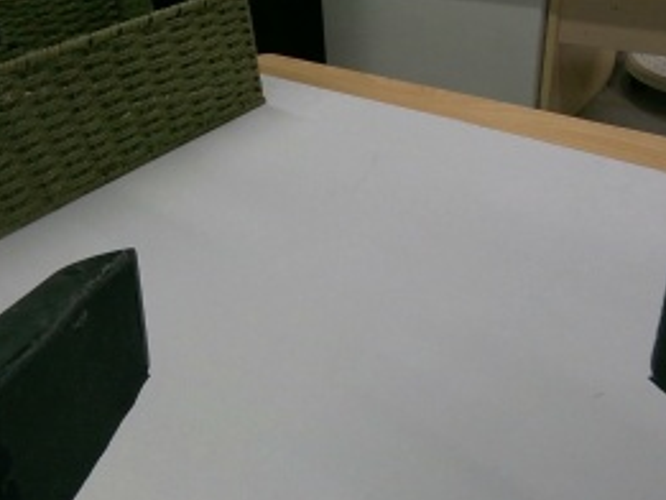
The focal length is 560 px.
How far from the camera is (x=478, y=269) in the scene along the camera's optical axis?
0.345m

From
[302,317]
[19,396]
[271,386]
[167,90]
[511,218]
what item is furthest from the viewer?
[167,90]

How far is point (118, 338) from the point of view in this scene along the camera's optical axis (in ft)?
0.278

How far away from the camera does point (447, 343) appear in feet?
0.989

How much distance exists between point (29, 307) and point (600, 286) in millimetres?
314

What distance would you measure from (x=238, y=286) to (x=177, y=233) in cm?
8.6

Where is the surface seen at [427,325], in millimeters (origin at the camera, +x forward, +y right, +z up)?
(313, 54, -42)

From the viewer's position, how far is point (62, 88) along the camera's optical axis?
430 mm

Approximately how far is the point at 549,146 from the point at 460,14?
1.243 m

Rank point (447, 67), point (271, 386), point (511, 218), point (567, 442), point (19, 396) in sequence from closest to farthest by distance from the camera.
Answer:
point (19, 396)
point (567, 442)
point (271, 386)
point (511, 218)
point (447, 67)

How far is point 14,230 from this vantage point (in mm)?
438

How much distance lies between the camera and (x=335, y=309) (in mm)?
332

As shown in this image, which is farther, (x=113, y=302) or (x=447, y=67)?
(x=447, y=67)

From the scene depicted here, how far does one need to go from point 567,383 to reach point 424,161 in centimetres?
23.4

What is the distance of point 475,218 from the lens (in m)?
0.387

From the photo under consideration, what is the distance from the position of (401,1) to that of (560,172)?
4.530ft

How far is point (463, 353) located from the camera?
0.964 ft

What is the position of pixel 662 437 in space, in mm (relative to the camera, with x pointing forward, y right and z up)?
(243, 147, -83)

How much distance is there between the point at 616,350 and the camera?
0.927ft

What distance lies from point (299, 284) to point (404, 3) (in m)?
1.494

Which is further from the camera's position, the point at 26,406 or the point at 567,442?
the point at 567,442

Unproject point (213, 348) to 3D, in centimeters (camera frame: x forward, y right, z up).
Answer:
(31.9, -6.8, -5.6)

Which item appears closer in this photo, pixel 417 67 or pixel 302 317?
pixel 302 317
